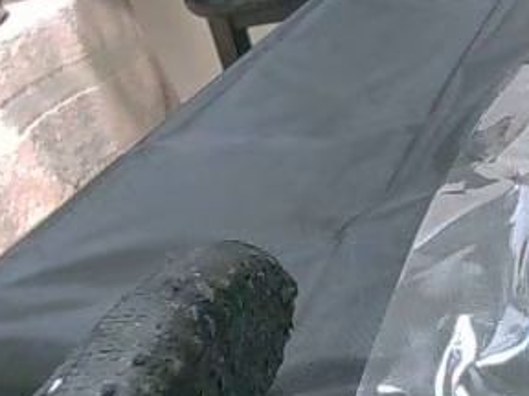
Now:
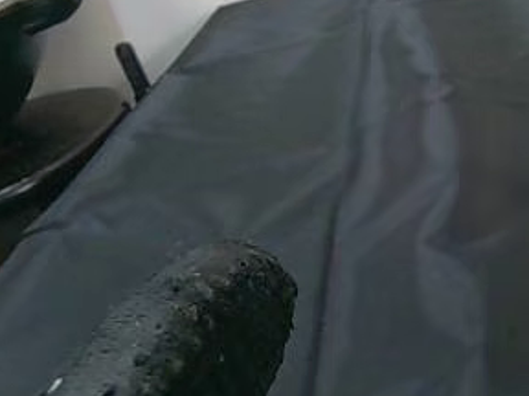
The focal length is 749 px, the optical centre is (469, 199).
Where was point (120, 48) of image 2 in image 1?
out of view
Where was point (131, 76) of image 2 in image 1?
out of view
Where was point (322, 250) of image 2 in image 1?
out of view
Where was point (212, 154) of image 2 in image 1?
out of view
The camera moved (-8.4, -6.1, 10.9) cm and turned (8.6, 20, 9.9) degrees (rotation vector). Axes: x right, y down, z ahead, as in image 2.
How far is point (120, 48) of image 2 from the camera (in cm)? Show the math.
Same point in image 1: out of view, so can't triangulate
Estimated depth ≈ 67.5 cm
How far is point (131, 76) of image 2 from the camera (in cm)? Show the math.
Same point in image 1: out of view, so can't triangulate
Estimated depth ≈ 68.2 cm
